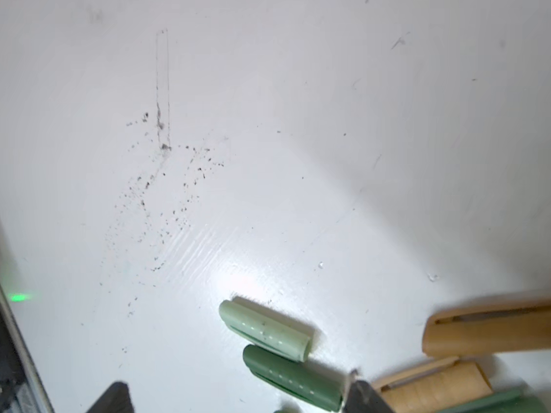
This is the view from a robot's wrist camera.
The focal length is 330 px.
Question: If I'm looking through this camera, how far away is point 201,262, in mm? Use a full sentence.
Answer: From the viewpoint of this photo, point 201,262 is 219 mm away.

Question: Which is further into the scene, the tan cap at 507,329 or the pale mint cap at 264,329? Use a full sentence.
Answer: Between the tan cap at 507,329 and the pale mint cap at 264,329, the one lying at greater depth is the pale mint cap.

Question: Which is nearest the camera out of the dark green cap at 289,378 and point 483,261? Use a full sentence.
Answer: Out of the dark green cap at 289,378 and point 483,261, closest to the camera is point 483,261.

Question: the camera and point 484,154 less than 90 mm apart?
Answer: no

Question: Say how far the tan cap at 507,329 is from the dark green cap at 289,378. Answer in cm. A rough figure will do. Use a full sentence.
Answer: The Euclidean distance from the tan cap at 507,329 to the dark green cap at 289,378 measures 10 cm.

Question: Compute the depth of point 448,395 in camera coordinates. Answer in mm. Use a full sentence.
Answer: The distance from the camera to point 448,395 is 148 mm.

